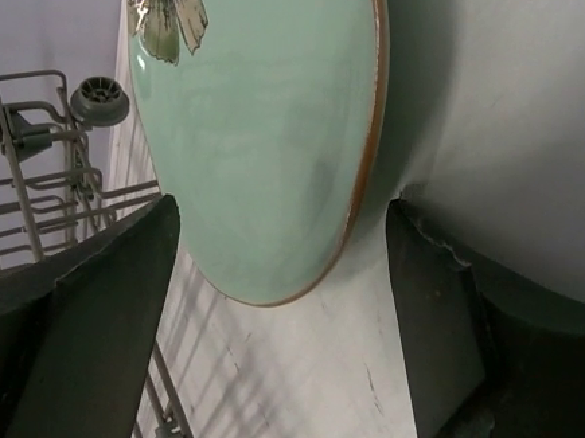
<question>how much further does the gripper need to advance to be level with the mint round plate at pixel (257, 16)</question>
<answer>Roughly 7.7 cm.</answer>
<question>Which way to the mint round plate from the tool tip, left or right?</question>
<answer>Left.</answer>
